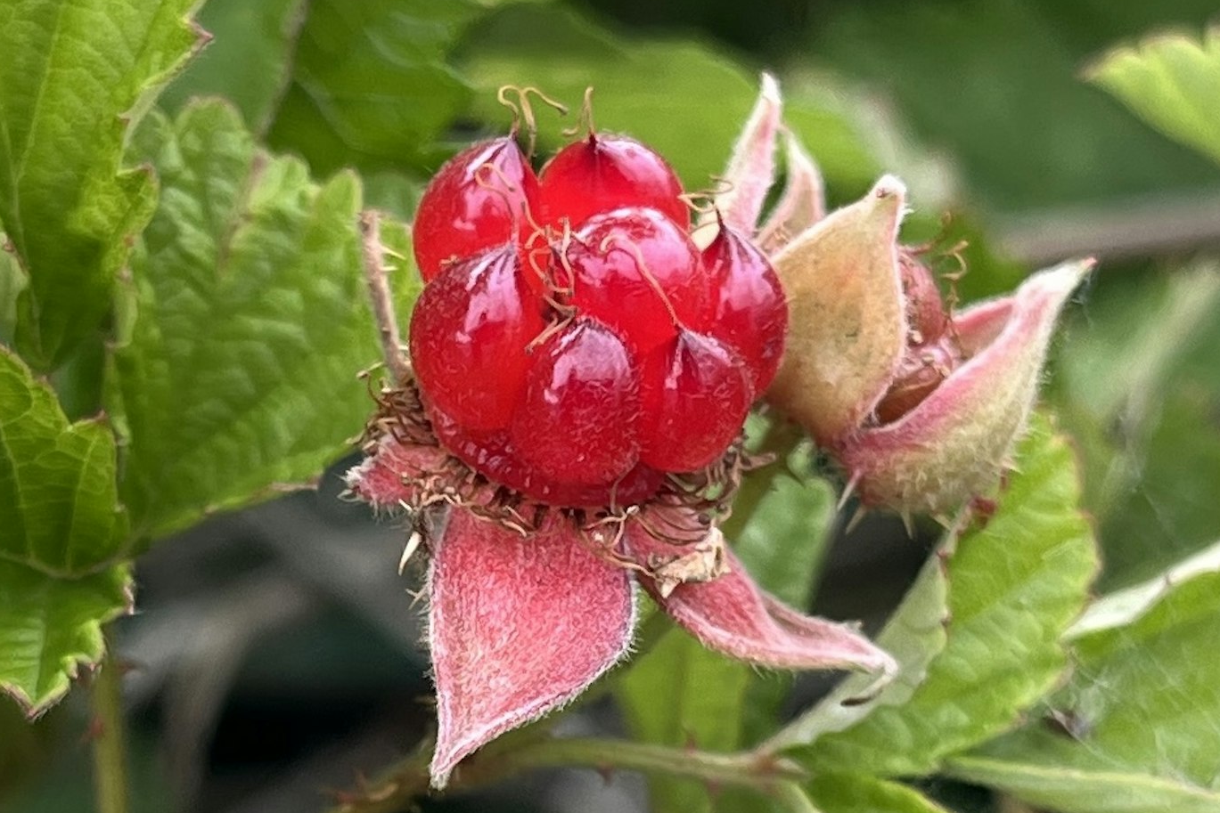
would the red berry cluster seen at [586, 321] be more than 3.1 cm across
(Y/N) N
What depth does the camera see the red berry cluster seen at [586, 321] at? The camera is 12.1 cm from the red berry cluster seen at [586, 321].
